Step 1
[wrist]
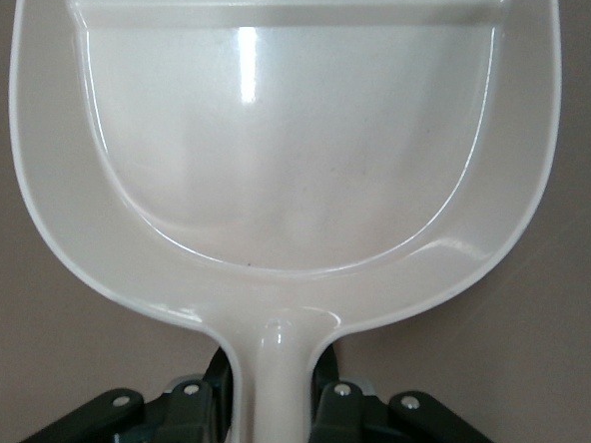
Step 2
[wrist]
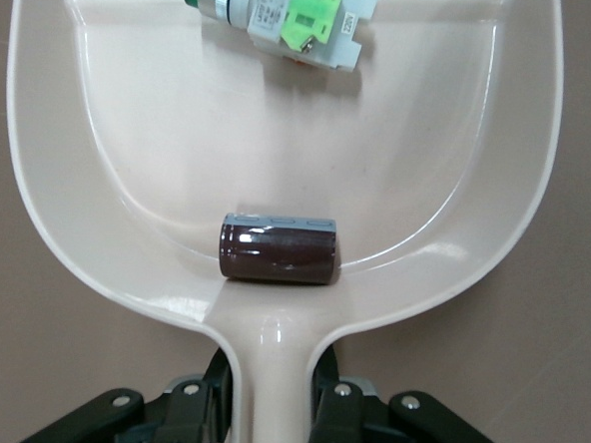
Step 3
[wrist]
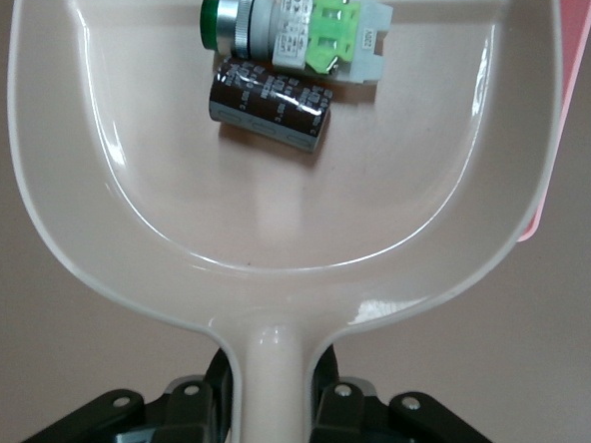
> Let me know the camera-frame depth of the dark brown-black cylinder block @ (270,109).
About 7 in.
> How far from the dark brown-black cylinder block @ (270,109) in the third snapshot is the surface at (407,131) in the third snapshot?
About 3 in.
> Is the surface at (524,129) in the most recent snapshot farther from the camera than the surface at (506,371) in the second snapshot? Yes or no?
No.
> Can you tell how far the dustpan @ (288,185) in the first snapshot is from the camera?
About 8 in.
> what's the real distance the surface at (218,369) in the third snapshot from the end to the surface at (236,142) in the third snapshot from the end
About 4 in.
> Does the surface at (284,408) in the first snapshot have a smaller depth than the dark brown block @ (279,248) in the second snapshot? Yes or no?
Yes.
